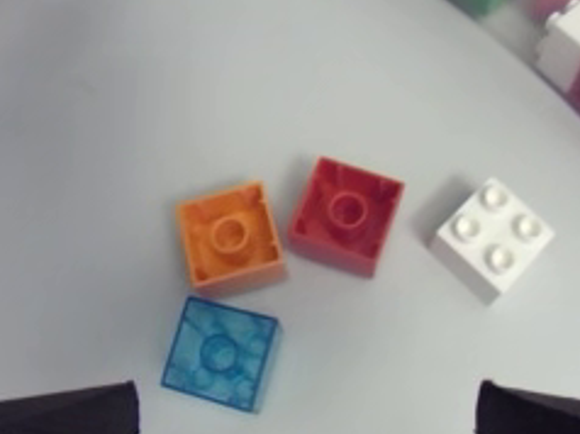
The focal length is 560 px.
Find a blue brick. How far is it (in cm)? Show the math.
Pixel: (225, 335)
Edge pixels: (173, 340), (269, 367)
Size in pixels = sqrt((269 - 173)^2 + (367 - 340)^2) = 100 px
Physical size: about 3.3 cm
Distance = focal length * physical size / size in pixels = 560 * 3.3 / 100 = 18.5 cm
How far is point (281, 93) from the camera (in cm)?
23.1
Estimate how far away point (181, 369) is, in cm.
17.4
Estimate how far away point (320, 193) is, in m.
0.202
